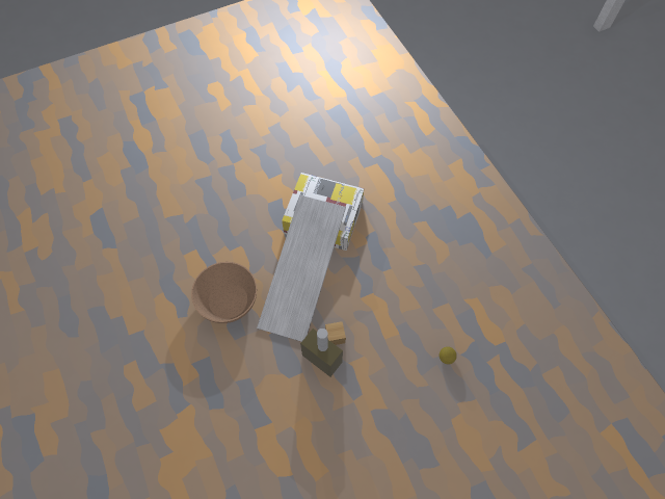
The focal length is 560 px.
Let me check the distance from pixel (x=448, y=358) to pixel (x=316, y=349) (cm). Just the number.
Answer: 21.8
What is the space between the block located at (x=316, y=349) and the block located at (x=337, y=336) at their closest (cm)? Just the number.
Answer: 0.8
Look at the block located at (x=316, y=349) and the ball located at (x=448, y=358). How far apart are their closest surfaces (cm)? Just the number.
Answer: 16.1
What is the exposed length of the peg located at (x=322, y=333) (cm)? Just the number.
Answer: 6.4
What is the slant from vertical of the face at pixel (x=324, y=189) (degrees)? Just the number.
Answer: 90
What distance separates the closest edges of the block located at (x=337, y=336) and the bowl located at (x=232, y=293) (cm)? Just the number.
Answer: 12.5
